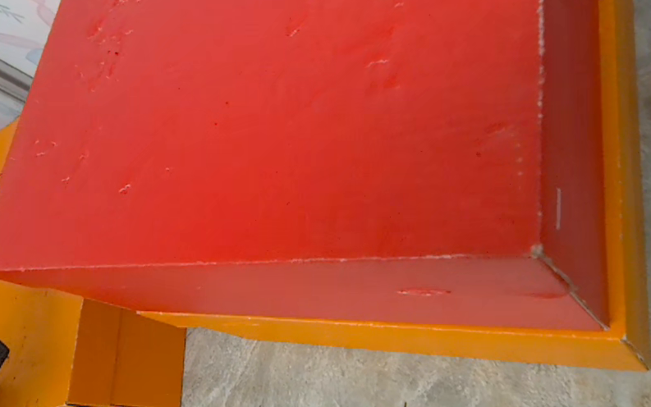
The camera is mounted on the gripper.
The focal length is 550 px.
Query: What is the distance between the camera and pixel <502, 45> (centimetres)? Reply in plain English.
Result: Approximately 17.2 centimetres.
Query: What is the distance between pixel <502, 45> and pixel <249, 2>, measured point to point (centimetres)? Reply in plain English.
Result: Close to 13.8 centimetres.
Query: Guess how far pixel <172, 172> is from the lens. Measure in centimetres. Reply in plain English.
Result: Approximately 25.6 centimetres.
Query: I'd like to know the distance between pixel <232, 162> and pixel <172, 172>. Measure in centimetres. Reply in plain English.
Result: Close to 3.8 centimetres.
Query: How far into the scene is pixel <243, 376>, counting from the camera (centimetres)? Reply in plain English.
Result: 50.5 centimetres.
